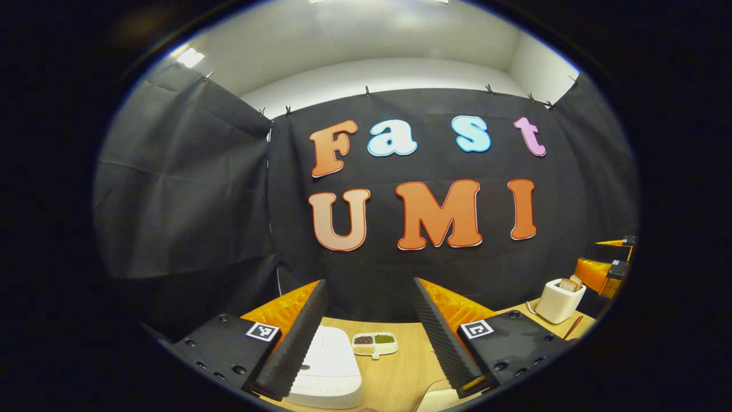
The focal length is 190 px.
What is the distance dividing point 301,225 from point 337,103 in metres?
0.900

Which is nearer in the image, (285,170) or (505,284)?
(505,284)

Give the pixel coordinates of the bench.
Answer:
[400,372]

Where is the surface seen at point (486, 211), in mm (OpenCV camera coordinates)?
(500, 13, 647)

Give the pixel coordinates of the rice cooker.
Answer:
(329, 369)

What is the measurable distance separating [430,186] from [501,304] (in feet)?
2.353

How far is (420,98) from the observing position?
2.676ft

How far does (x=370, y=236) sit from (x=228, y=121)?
3.620ft

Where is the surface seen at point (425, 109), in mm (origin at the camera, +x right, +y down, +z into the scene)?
(311, -594, 796)

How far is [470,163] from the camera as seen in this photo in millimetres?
691

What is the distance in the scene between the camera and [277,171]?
3.427 ft

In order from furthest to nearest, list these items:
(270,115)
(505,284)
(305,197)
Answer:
(270,115) → (305,197) → (505,284)

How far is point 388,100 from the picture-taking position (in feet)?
2.866

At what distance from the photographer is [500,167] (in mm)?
646

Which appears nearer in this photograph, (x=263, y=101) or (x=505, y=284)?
(x=505, y=284)

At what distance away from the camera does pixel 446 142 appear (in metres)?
0.739

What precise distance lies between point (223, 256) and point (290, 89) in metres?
1.560

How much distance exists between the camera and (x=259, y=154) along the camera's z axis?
3.259 ft

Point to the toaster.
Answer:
(559, 301)

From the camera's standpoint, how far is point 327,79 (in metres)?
1.117

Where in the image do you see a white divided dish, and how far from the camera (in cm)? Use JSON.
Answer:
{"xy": [374, 344], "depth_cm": 48.1}
